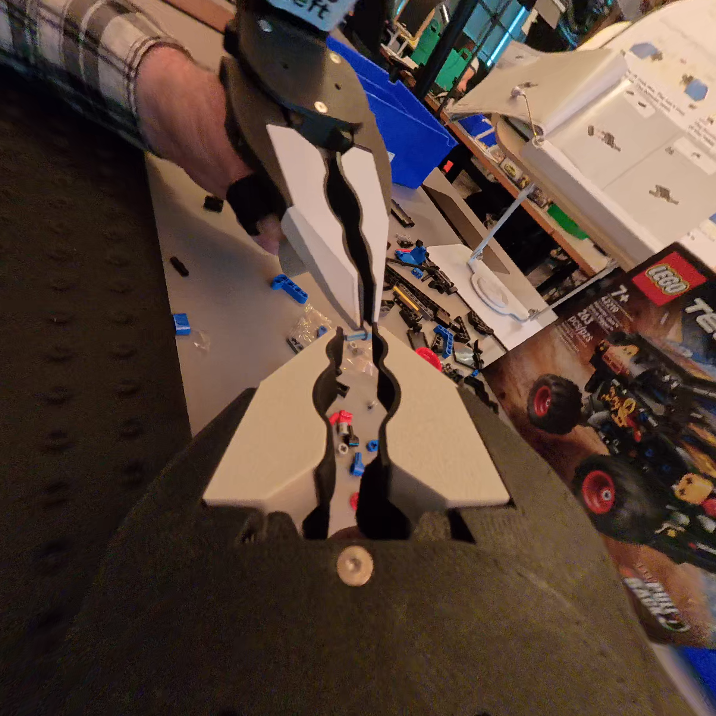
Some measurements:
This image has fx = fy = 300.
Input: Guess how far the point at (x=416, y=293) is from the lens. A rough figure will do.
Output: 37cm.
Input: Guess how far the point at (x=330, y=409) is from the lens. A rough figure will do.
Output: 22cm.
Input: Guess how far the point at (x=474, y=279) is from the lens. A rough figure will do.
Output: 48cm.
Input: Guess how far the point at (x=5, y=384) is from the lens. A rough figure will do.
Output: 13cm.
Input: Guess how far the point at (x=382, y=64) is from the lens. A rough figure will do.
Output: 227cm.
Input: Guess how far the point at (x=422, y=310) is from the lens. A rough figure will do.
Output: 35cm.
